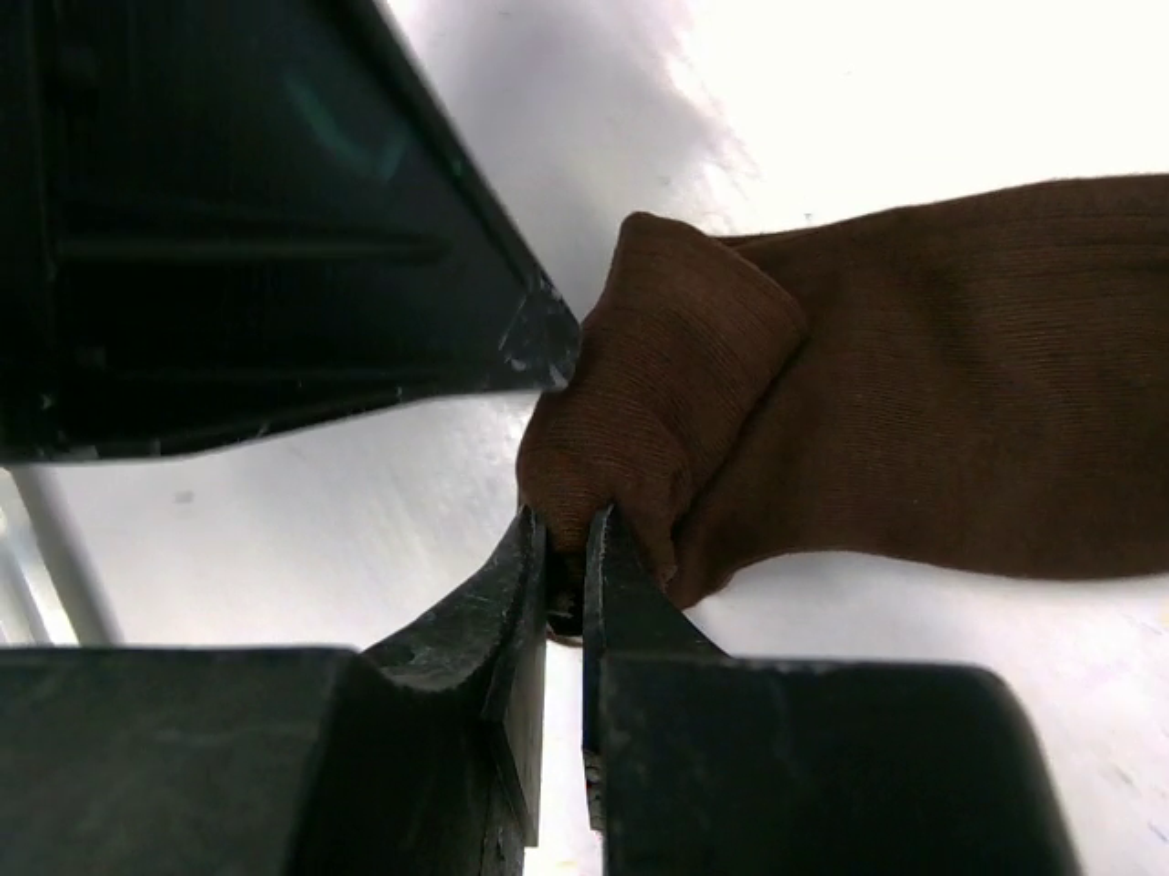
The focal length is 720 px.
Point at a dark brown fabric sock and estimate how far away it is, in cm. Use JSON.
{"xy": [932, 384], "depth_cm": 15.1}
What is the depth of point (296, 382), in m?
0.10
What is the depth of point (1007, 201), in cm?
14.6
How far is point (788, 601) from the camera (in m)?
0.17
